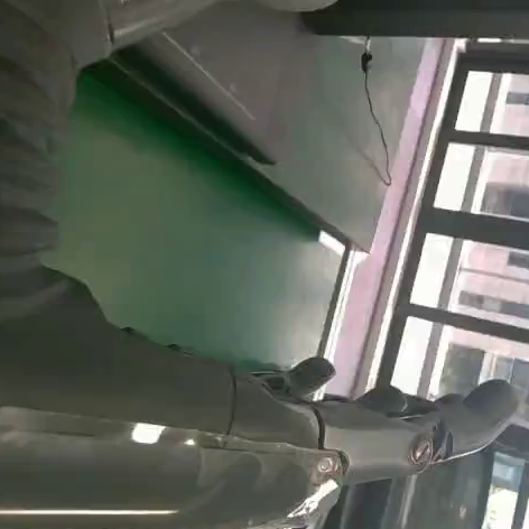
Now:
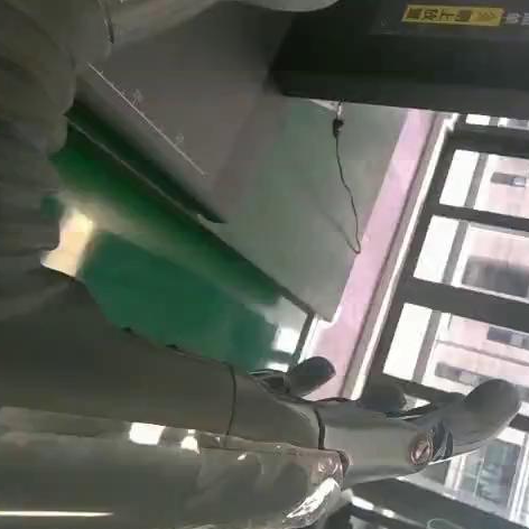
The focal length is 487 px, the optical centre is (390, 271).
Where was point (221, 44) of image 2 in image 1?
out of view
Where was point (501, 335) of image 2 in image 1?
[522, 259]
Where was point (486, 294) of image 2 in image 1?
[506, 219]
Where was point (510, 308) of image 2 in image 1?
out of view
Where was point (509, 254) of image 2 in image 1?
[527, 177]
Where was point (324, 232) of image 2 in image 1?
[357, 167]
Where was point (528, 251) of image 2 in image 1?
out of view
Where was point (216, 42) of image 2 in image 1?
out of view
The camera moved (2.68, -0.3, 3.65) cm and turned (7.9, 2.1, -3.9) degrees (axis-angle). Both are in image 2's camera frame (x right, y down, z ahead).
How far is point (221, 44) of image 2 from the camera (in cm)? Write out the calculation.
Same point in image 1: out of view, so can't triangulate
Estimated depth ≈ 39.5 cm
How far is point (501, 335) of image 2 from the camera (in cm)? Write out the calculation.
Same point in image 1: (522, 259)
Lens distortion: small
With the camera's turn undone = (522, 259) rotated by (-7.9, -2.1, 3.9) degrees = (502, 335)
Shift in x = 502 - 501 = 1 px, too small to triangulate
Estimated depth ≈ 315.5 cm
